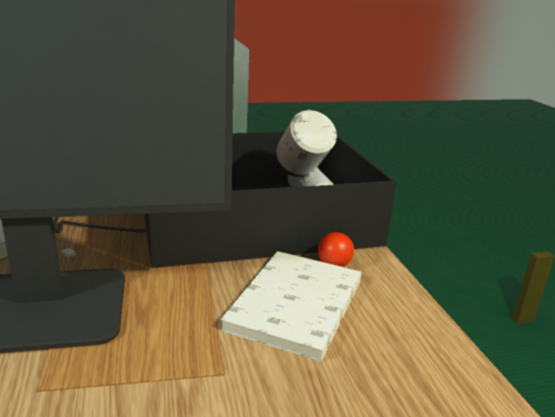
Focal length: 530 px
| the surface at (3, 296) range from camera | 71.0 cm |
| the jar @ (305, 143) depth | 92.9 cm |
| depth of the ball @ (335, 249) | 81.9 cm |
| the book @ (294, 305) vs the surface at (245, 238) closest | The book @ (294, 305) |
